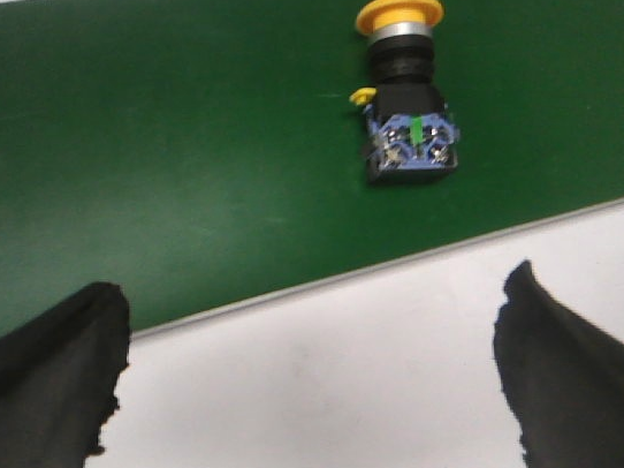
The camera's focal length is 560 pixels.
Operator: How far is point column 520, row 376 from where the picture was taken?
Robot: 97 mm from the camera.
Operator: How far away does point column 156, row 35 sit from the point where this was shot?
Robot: It's roughly 256 mm from the lens.
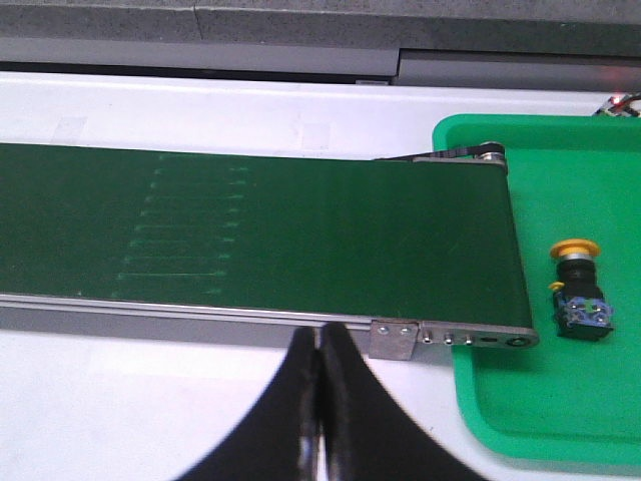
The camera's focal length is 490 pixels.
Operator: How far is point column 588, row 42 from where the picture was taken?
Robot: 502 mm from the camera.
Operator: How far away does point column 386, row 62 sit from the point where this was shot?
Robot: It's roughly 559 mm from the lens.
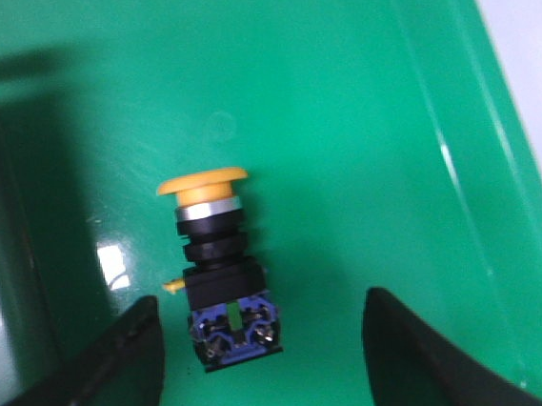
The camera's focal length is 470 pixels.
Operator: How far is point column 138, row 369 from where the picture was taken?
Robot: 85 mm from the camera.
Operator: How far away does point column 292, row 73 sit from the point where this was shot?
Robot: It's roughly 237 mm from the lens.
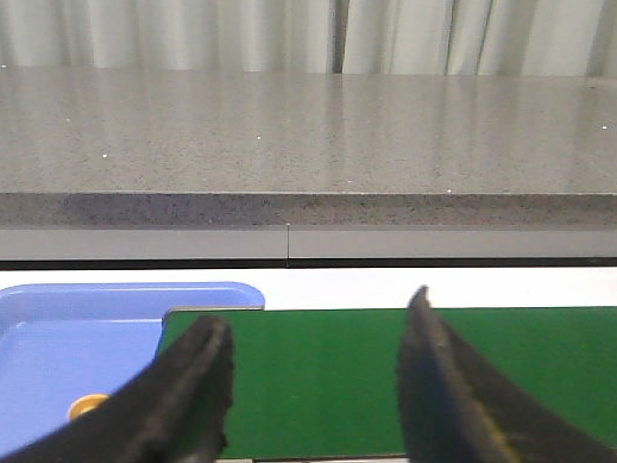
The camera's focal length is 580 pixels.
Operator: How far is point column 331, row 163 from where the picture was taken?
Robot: 712 mm from the camera.
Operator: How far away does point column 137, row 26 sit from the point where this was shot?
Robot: It's roughly 1137 mm from the lens.
